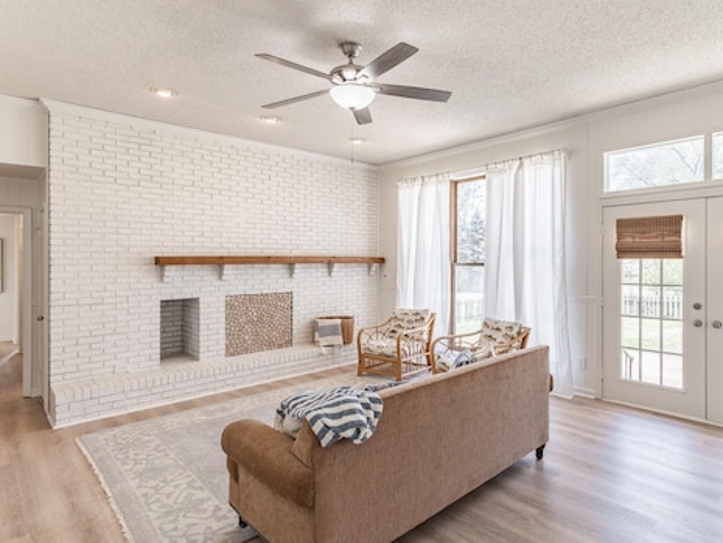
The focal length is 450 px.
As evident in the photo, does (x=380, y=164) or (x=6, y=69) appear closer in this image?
(x=6, y=69)

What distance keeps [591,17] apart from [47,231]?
191 inches

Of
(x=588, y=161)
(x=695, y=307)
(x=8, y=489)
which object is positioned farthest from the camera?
(x=588, y=161)

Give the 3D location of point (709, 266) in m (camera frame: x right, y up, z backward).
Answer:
(3.04, 0.04, -3.56)

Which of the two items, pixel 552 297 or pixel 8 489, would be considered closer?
pixel 8 489

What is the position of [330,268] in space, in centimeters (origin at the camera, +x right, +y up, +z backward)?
(-41, 5, -641)

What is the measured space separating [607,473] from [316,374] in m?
3.67

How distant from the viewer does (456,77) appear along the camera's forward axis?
139 inches

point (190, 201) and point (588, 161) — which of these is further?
point (190, 201)

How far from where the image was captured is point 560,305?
454cm

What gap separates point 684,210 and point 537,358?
7.03ft

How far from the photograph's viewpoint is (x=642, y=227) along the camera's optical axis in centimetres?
396

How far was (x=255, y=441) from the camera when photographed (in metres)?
2.16

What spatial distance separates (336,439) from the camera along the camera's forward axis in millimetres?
1823

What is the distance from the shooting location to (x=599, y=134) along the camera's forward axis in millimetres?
4274

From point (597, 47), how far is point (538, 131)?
185 cm

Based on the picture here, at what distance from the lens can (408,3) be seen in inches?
99.9

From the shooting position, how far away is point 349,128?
198 inches

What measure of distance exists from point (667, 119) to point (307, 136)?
150 inches

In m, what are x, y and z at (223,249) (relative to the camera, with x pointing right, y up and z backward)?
(-1.61, 0.26, -5.52)

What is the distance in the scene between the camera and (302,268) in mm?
6156

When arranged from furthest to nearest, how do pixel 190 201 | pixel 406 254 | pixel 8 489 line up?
1. pixel 406 254
2. pixel 190 201
3. pixel 8 489

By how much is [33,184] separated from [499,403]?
5594mm
